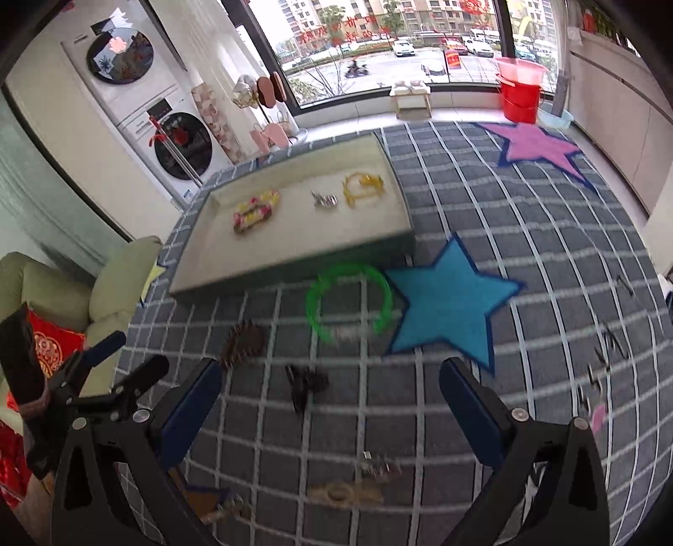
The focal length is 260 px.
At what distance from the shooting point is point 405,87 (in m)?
1.290

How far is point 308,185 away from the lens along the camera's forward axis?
0.344 metres

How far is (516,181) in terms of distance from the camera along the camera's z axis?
236mm

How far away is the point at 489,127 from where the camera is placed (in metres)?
0.306

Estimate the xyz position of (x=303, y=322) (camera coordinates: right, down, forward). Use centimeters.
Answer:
(-2.3, 3.2, 23.5)

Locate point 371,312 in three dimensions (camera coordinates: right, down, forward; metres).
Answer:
(0.036, 0.022, 0.218)

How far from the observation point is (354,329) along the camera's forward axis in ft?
0.702

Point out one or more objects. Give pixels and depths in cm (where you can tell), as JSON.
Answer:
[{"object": "shallow grey-green tray", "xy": [290, 273], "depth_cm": 25.0}, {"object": "black clip", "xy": [305, 384], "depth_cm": 19.2}, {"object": "pink-yellow bead bracelet", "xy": [255, 210]}, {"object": "brown bead bracelet", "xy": [244, 342]}, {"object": "yellow bracelet", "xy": [363, 187]}, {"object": "green bangle", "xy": [349, 303]}]

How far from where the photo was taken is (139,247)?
60.6cm

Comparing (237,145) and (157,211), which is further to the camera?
(237,145)

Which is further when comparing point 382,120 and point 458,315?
point 382,120

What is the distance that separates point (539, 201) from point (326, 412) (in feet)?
1.026

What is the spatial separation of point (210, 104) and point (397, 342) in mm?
1967

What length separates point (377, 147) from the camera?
1.037ft

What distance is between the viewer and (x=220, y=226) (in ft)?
1.217

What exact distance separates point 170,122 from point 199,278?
154.8 cm

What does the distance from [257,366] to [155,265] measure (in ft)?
1.074

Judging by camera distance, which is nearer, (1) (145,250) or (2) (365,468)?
(2) (365,468)
